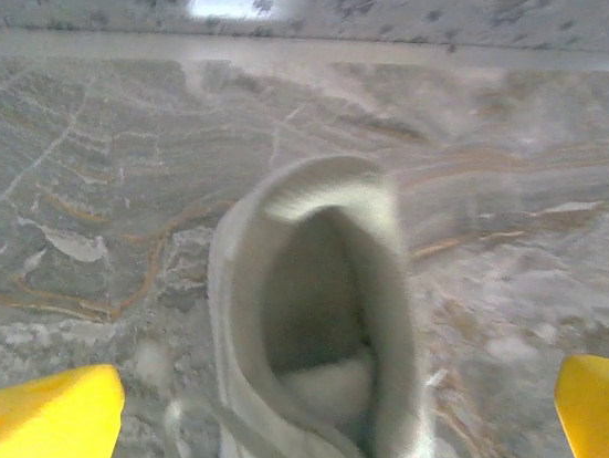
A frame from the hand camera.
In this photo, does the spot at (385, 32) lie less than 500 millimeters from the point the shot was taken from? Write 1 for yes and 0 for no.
1
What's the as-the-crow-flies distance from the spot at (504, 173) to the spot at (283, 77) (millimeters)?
165 millimeters
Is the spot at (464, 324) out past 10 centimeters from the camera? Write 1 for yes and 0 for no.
1
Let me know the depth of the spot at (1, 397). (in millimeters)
80 millimeters
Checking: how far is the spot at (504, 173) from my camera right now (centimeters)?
29.5 centimeters
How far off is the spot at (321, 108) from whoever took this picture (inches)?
10.6 inches
